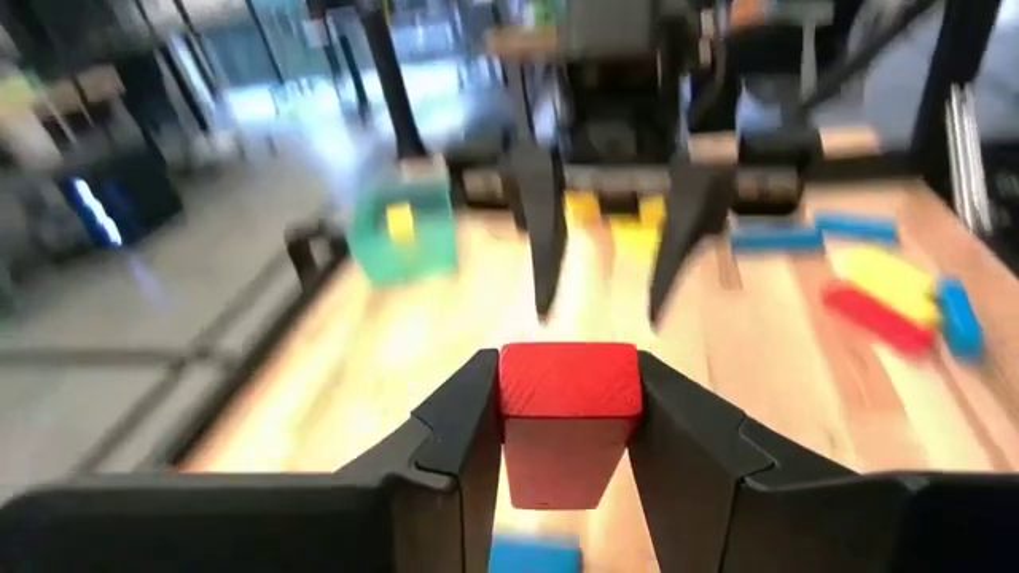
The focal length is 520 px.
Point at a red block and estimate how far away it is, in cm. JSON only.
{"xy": [569, 417], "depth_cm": 8.6}
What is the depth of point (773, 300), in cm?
49.9
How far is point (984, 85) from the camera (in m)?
0.55
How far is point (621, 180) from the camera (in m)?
0.27
